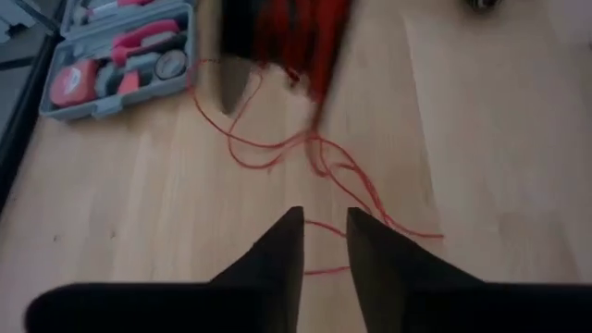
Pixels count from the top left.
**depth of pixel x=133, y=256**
I'd say 289 mm.

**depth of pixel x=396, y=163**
I'd say 266 mm.

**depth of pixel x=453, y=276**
I'd say 60 mm.

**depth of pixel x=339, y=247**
I'd say 251 mm.

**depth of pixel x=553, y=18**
I'd say 283 mm.

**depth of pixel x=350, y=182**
I'd say 269 mm.

